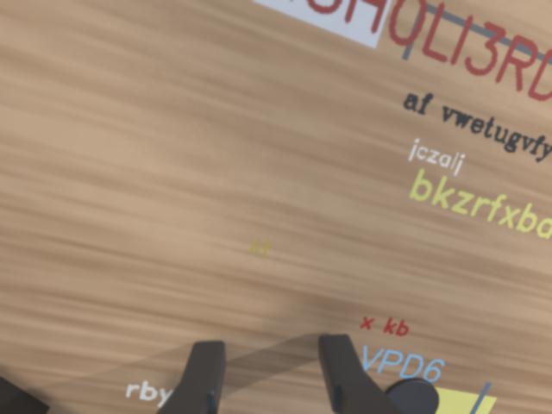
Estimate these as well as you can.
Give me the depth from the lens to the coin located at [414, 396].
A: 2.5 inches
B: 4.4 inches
B
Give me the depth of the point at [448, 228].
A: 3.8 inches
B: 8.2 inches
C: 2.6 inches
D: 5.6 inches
A
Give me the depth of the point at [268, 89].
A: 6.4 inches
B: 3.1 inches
B
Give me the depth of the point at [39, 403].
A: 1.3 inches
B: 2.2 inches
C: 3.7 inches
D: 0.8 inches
C
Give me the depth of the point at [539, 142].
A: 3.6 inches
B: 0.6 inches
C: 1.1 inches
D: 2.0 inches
A
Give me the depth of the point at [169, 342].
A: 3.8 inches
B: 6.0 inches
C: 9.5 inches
A
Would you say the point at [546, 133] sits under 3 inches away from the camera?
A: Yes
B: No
B
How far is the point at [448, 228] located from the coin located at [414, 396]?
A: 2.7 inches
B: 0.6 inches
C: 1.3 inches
A
